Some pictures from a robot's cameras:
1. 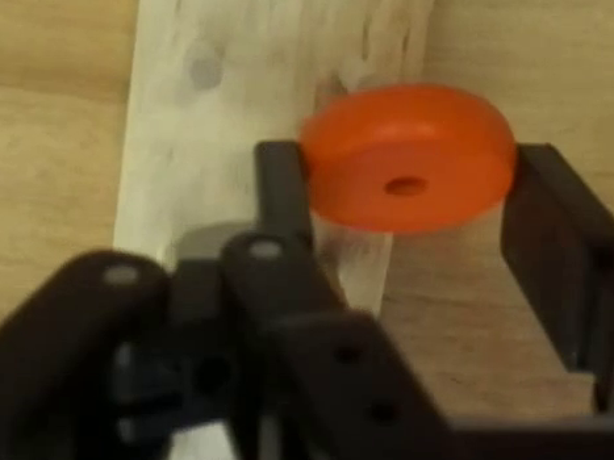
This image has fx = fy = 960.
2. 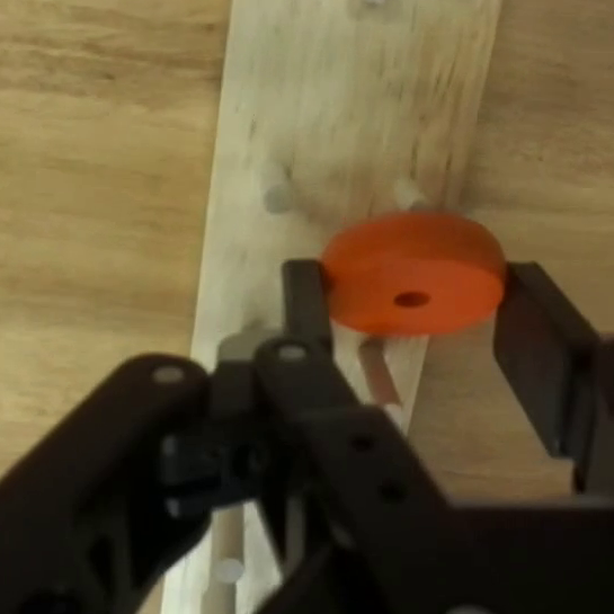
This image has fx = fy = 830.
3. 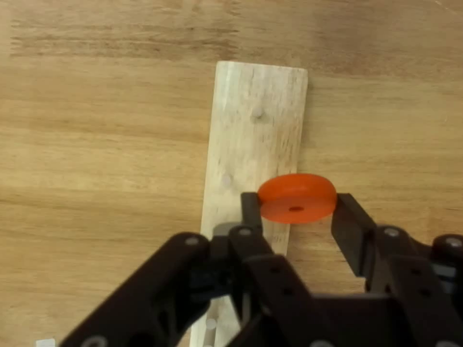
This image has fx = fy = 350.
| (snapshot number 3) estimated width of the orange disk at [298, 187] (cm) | 3.6 |
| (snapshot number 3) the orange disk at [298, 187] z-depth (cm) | 15.5 |
